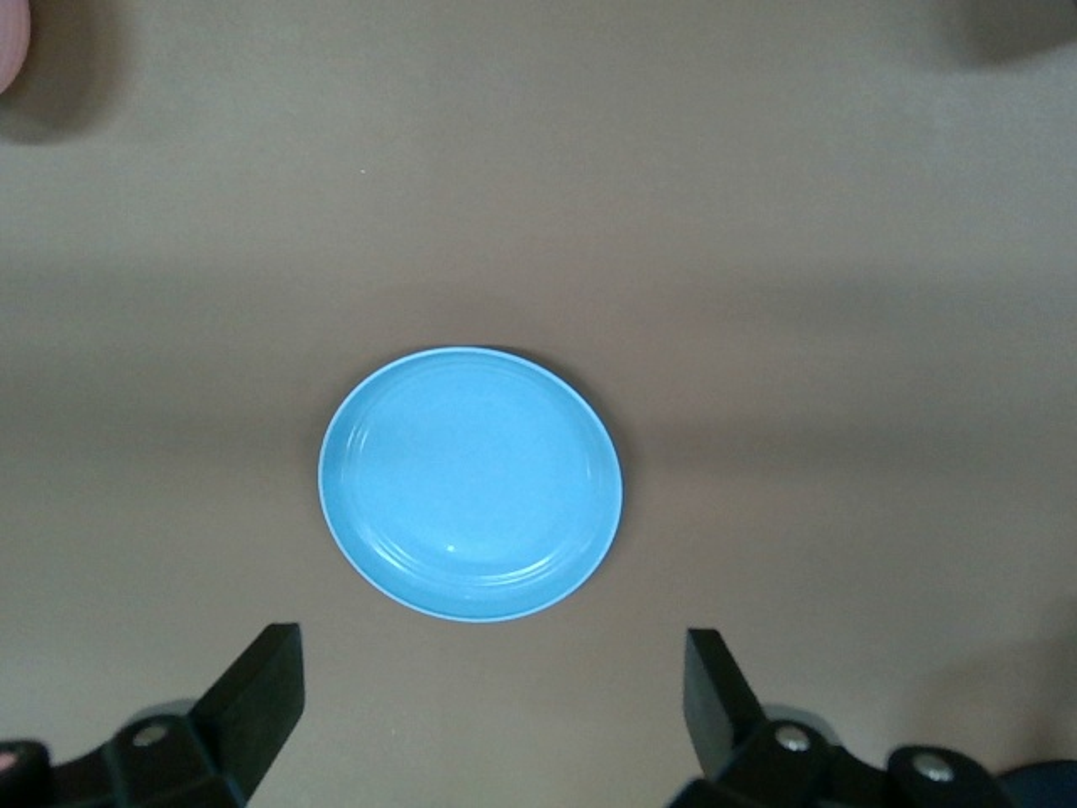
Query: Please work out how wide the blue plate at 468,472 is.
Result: approx. 19.8 centimeters
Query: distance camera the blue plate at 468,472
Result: approx. 43.9 centimeters
